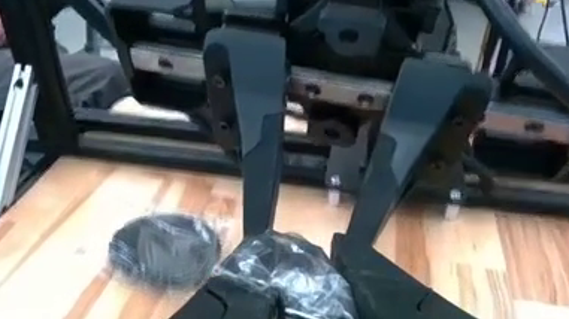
Would the surface at (384, 285) be farther from the viewpoint than the surface at (156, 130)?
No

Okay, the surface at (284, 35) versus the surface at (406, 143): which one's closer to the camera?
The surface at (406, 143)

From where this photo was taken, how far away is the surface at (417, 161)?
Approximately 15.6 centimetres

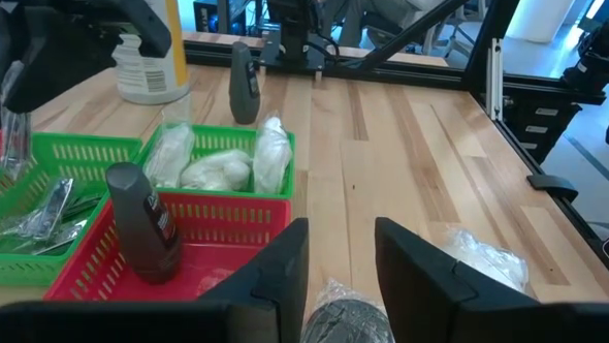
Would the surface at (420, 13) be farther from the viewpoint than the surface at (302, 169)?
Yes

Okay, the surface at (295, 8) versus the surface at (177, 214): which one's closer to the camera?
The surface at (177, 214)

From where this photo was taken, how far away is the surface at (580, 21)?
Approximately 367.0 centimetres

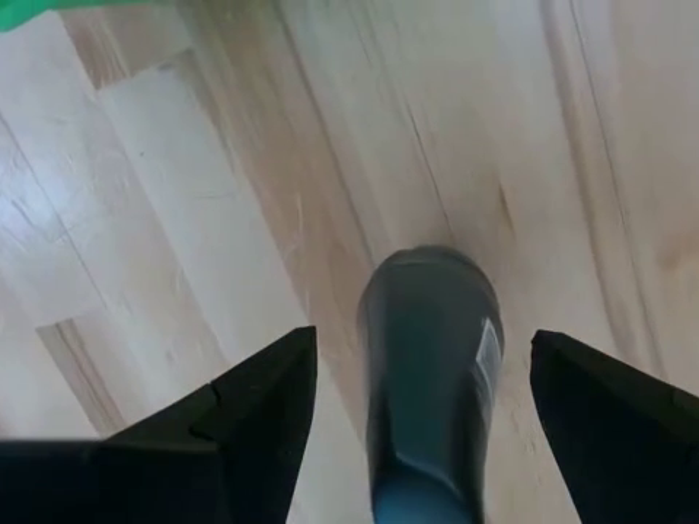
Would the surface at (437, 85) be farther from the viewpoint than the surface at (507, 380)?
No

Okay, the surface at (3, 319) versus the surface at (287, 42): which one's closer to the camera?
The surface at (287, 42)

From where this photo was taken, how far away is the surface at (88, 140)?
Approximately 19.0 centimetres

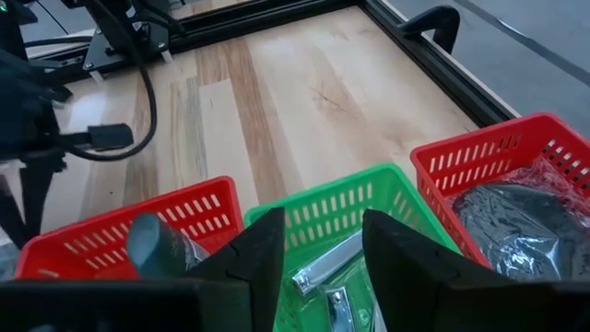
Would the surface at (411, 222) be farther from the viewpoint than the surface at (551, 81)?
No

Okay, the surface at (15, 70) versus the surface at (70, 88): which one's closer to the camera?
The surface at (15, 70)

From where this photo was taken, how far away is the surface at (20, 61)?
Approximately 21.0 centimetres

